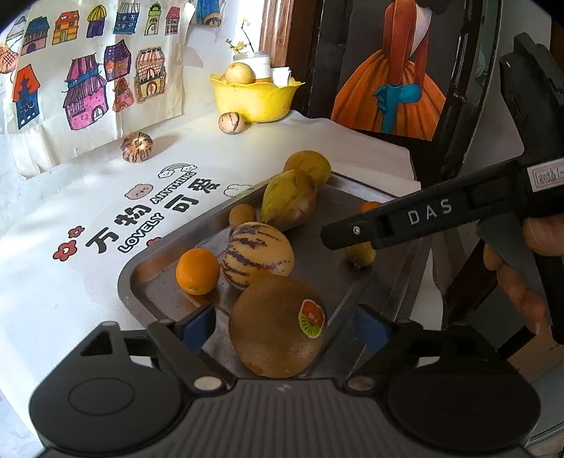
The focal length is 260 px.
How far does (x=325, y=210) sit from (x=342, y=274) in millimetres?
102

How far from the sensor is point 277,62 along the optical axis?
21.97 inches

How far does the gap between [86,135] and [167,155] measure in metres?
0.145

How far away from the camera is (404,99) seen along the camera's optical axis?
88.8 cm

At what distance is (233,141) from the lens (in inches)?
17.48

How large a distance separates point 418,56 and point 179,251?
3.734 ft

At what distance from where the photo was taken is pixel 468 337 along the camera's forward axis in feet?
0.245

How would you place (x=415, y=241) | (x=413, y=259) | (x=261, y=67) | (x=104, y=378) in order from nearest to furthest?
(x=104, y=378) < (x=413, y=259) < (x=415, y=241) < (x=261, y=67)

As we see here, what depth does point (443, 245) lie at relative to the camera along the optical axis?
52.89 inches

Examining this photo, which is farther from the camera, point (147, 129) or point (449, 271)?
point (449, 271)

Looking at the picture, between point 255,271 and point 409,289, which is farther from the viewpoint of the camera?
point 409,289

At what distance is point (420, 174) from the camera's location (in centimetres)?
120.1

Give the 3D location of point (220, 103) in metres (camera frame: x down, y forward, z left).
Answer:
(-0.308, 0.500, 0.140)

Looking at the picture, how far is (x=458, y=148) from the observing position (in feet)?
4.291

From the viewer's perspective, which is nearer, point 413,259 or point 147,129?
point 413,259

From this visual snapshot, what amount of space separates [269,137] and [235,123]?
0.070m

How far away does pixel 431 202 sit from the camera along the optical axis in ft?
0.354

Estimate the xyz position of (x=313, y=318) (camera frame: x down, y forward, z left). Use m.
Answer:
(0.040, 0.136, -0.016)

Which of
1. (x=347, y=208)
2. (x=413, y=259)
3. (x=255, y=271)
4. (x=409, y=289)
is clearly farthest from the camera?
(x=347, y=208)

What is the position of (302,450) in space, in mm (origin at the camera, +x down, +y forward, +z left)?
(40, 39, -4)

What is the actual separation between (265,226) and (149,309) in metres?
0.107

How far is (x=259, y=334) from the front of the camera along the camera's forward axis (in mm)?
128

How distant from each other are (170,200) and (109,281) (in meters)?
0.129
